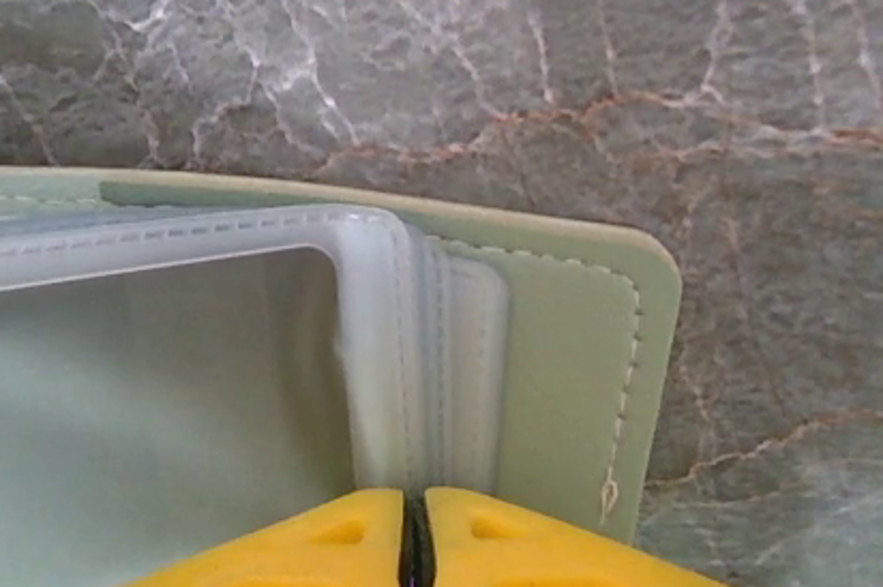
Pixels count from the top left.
I need to know whether the card holder @ column 579, row 363 is less than 10 mm from the hand's fingertips.
a. Yes b. No
Answer:
b. No
